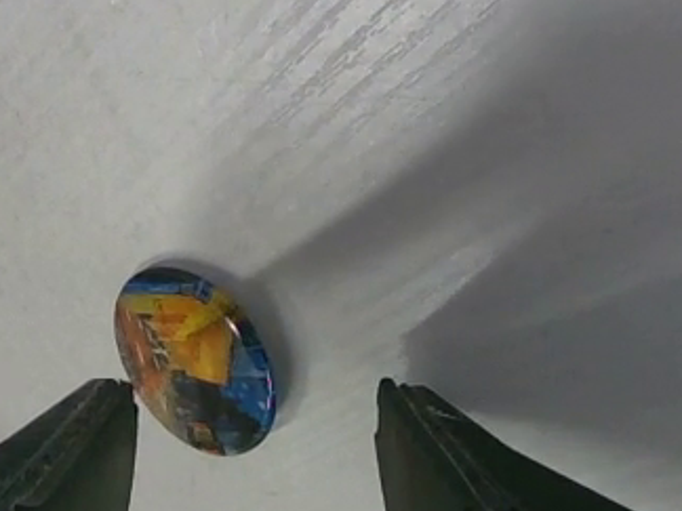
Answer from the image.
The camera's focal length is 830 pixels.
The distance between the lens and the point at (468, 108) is 13.0 centimeters.
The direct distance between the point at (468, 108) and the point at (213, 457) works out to 10.3 centimeters.
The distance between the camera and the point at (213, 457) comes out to 18.9 centimeters.
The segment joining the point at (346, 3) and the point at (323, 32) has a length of 0.6 centimeters.
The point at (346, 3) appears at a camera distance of 13.0 centimeters.
